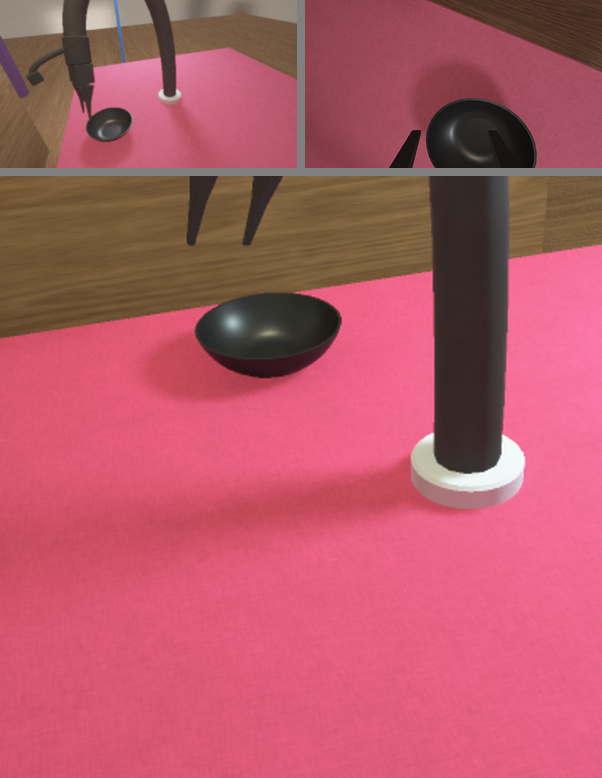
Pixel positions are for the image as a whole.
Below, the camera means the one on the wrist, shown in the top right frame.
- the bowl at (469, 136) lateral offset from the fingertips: right 1 inch
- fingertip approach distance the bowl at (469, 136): 3 inches
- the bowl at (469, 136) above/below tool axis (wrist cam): down 3 inches
